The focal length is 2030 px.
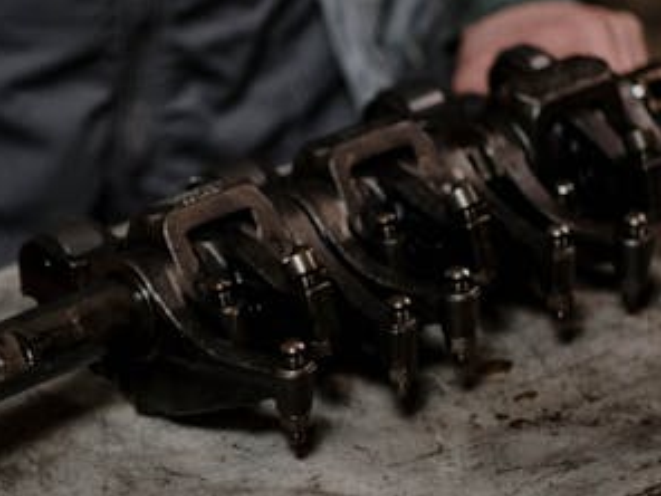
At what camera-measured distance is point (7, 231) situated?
1.44 meters

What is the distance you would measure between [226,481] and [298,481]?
39 mm

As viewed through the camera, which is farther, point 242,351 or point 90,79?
point 90,79

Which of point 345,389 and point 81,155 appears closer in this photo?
point 345,389

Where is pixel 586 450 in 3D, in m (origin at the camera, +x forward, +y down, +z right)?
(1.14, 0.11, 0.14)

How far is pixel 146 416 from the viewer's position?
3.87 feet

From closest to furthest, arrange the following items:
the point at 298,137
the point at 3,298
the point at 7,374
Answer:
the point at 7,374 < the point at 3,298 < the point at 298,137

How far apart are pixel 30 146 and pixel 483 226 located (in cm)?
38

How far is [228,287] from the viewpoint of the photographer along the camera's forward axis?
1.13 metres

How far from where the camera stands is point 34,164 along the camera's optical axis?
4.65 ft

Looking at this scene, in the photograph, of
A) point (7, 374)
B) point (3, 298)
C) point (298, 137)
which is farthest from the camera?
point (298, 137)

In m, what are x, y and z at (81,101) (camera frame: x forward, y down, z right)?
(1.41, -0.10, -0.17)

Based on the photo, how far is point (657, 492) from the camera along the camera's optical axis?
1.09 meters

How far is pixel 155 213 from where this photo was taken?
116 cm

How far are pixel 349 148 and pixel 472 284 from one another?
117 millimetres

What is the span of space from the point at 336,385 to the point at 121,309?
0.15 m

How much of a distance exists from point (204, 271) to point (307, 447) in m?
0.11

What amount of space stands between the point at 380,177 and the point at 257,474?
208mm

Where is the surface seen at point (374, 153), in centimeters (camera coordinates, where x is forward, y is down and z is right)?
(121, -6, 3)

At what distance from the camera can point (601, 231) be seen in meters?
1.25

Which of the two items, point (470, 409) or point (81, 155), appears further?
point (81, 155)

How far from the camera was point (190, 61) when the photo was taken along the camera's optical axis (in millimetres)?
1447

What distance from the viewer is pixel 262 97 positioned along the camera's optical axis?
1.51m
